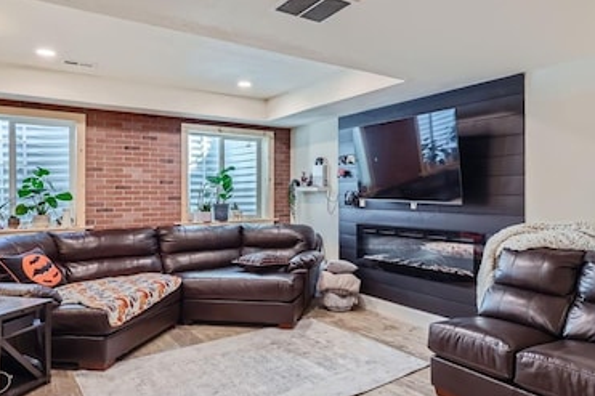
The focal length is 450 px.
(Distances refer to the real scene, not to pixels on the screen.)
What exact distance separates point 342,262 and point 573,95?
9.39ft

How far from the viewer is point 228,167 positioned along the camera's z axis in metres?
6.06

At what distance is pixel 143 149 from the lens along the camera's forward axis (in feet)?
17.4

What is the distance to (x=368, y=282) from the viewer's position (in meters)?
5.04

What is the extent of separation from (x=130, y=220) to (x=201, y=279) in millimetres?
1403

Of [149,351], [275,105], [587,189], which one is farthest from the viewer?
[275,105]

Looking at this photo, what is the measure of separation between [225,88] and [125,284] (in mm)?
2407

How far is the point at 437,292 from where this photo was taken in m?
4.19

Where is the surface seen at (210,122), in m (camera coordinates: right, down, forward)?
(-1.10, -0.97, 5.80)

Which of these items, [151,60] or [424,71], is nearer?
[424,71]

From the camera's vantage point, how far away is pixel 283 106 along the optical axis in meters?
5.44

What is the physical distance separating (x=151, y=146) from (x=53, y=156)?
3.32 ft

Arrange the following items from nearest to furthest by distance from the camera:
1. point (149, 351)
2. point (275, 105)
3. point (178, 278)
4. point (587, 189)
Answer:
point (587, 189), point (149, 351), point (178, 278), point (275, 105)

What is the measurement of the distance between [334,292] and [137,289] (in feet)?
6.77

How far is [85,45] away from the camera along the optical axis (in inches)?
144

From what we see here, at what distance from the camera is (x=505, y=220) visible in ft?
11.9

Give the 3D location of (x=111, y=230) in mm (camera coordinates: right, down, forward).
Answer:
(-1950, 331, 4828)

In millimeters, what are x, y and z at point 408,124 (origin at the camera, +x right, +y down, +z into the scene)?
(1023, -683, 4091)

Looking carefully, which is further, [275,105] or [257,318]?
[275,105]

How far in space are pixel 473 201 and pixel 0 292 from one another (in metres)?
3.73

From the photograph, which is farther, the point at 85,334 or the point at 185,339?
the point at 185,339

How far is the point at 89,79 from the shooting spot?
4600mm

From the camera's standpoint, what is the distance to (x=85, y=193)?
494cm
